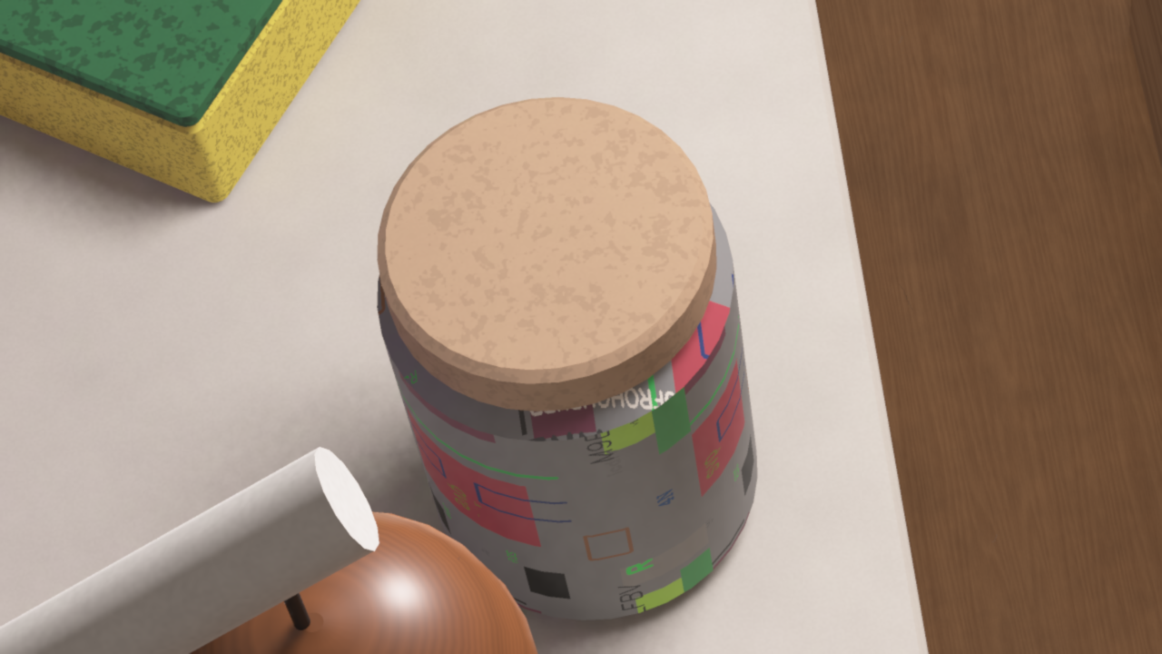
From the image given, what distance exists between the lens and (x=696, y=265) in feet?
2.061

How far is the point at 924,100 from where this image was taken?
1.918m

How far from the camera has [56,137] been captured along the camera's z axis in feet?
2.599

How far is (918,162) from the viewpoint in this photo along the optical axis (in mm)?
1896

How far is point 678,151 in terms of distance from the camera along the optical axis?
0.643m

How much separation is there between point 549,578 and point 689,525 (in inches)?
1.29

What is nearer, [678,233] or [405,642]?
[405,642]

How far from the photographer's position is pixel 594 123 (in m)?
0.648

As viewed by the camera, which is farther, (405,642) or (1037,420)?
(1037,420)

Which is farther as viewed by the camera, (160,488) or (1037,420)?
(1037,420)

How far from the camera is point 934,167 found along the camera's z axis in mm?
1893

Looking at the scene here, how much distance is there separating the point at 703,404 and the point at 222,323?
0.158 m

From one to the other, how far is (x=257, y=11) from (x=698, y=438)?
0.567ft

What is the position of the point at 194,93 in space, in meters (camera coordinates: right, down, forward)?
(-0.091, -0.055, 0.748)

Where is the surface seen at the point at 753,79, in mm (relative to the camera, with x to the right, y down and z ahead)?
(42, -61, 782)

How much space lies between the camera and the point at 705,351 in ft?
2.099

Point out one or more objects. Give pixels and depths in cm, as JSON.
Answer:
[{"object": "jar", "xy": [570, 354], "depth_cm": 62.1}]

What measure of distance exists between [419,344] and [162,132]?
0.505 ft
